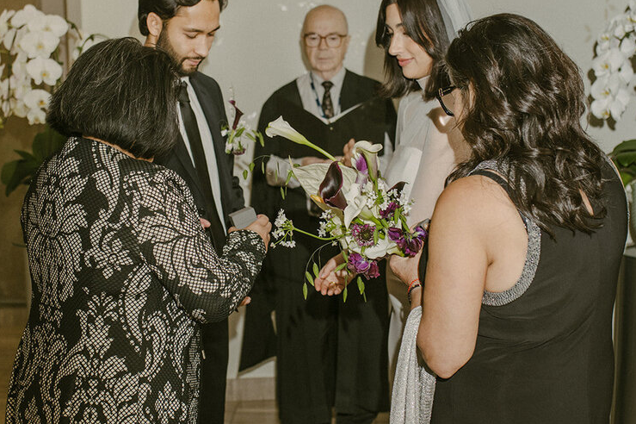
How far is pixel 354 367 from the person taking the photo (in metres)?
3.52

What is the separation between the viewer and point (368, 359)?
3.51 metres

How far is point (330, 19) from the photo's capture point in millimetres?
3358

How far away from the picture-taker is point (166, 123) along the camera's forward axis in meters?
1.72

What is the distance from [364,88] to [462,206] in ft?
6.94

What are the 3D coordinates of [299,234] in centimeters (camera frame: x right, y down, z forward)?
(-8, 10, 354)

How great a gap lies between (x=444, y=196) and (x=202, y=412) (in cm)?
135

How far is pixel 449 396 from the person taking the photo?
166 centimetres

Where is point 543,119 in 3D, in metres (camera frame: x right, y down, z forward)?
(0.41, -0.17, 1.49)

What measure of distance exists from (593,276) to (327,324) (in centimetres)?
212

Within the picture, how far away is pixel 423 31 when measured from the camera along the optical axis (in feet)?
8.03

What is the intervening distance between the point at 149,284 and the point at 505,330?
713 millimetres

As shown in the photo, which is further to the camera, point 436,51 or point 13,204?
point 13,204

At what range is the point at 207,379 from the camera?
8.26ft

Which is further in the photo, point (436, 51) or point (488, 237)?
point (436, 51)

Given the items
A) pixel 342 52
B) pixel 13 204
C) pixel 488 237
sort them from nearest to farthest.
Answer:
pixel 488 237
pixel 342 52
pixel 13 204

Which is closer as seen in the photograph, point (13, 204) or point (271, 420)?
point (271, 420)

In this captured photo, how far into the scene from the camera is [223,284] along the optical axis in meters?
1.73

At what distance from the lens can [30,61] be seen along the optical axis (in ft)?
9.42

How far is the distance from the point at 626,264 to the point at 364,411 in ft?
4.30

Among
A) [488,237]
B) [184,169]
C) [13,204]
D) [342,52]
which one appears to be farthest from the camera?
[13,204]

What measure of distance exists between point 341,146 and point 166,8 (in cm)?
118

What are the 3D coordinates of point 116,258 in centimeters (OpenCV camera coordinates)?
(-40, 9, 162)
